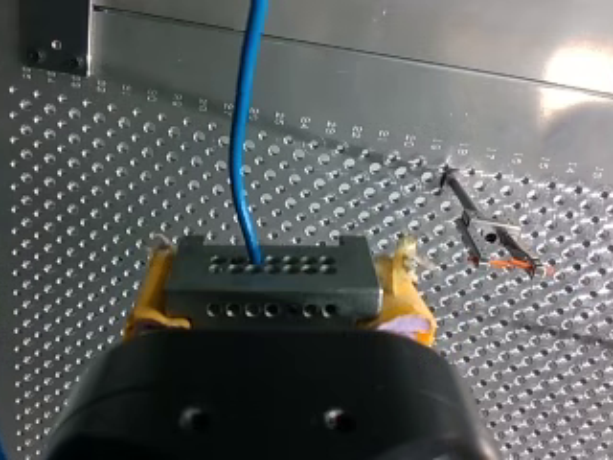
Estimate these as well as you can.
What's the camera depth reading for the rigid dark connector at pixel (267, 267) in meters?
0.118 m.
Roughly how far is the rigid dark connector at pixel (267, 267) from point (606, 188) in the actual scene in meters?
0.402 m.
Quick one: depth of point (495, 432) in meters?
0.526 m.
